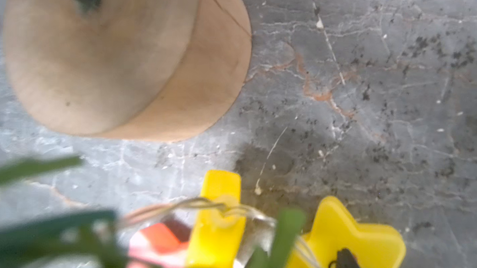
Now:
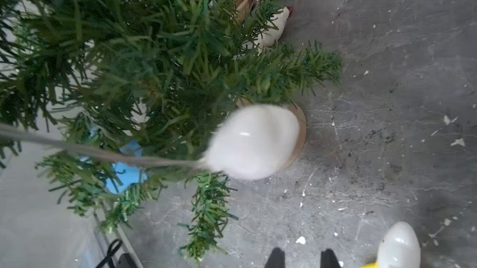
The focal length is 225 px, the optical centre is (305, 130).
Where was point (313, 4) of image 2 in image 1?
out of view
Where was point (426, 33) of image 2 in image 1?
out of view
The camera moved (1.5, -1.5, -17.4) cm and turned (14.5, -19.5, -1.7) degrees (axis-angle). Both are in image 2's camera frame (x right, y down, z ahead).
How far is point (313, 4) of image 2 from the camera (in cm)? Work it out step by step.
In image 1: out of view, so can't triangulate
Estimated depth ≈ 39.6 cm
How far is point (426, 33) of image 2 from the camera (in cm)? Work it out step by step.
In image 1: out of view, so can't triangulate
Estimated depth ≈ 27.4 cm
